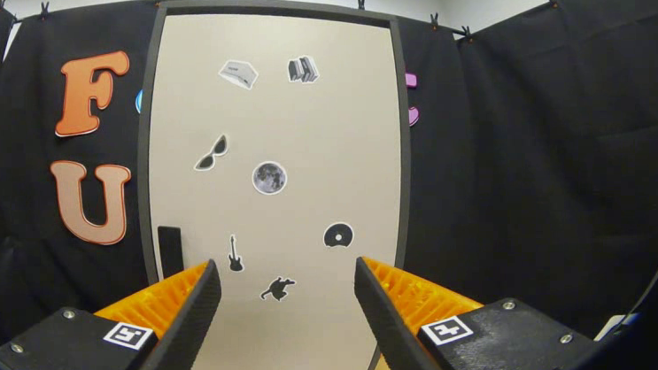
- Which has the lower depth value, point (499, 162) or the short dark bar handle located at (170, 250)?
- The short dark bar handle located at (170, 250)
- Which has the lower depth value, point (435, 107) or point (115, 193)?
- Point (115, 193)
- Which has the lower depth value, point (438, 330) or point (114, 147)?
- Point (438, 330)
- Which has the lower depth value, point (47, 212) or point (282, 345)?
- Point (282, 345)
